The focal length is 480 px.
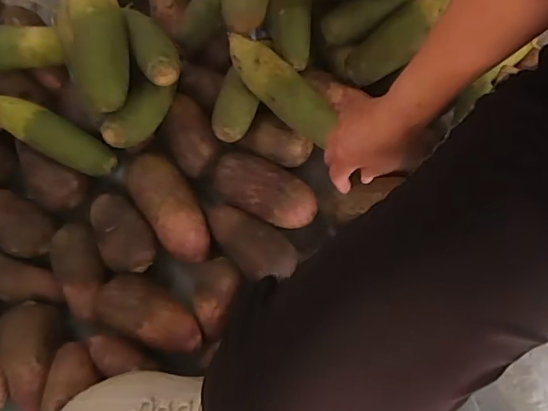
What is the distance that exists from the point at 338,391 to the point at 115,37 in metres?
0.542

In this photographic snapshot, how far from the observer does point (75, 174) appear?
685 millimetres

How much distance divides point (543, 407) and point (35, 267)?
0.709 metres

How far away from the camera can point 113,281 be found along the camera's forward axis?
644mm

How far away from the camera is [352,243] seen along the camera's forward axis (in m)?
0.294

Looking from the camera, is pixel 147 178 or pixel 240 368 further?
pixel 147 178

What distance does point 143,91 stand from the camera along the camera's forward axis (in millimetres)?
639

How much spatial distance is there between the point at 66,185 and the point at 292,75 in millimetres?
347

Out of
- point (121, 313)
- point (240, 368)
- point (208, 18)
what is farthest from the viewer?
point (208, 18)

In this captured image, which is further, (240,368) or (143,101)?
(143,101)

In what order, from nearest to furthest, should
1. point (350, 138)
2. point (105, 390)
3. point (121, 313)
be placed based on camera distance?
point (350, 138) → point (105, 390) → point (121, 313)

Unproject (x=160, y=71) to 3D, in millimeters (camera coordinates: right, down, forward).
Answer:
(-143, -170, 621)

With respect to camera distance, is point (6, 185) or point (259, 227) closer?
point (259, 227)

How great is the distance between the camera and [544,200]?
1.096 ft

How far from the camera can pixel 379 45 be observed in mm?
621

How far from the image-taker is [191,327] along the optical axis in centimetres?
62.8

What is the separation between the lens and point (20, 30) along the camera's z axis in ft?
2.263

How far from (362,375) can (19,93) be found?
69.3cm

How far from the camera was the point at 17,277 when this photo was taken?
2.229ft

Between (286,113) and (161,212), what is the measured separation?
21.2 centimetres

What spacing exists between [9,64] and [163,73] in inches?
9.59

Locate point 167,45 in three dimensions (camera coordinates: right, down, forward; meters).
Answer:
(-0.138, -0.207, 0.632)

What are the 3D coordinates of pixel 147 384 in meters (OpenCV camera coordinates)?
(-0.147, 0.209, 0.570)
